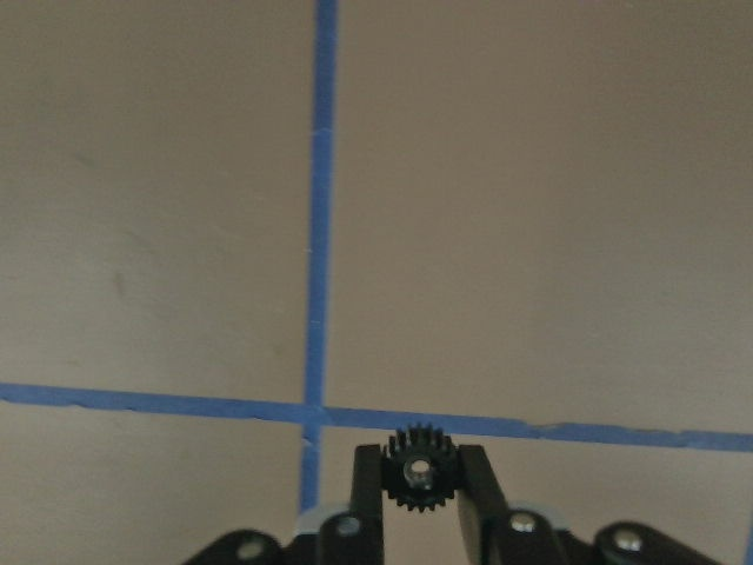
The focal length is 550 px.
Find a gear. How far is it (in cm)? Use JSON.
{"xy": [419, 458], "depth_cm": 14.1}
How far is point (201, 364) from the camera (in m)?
0.269
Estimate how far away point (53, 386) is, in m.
0.269
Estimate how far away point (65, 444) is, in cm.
27.4
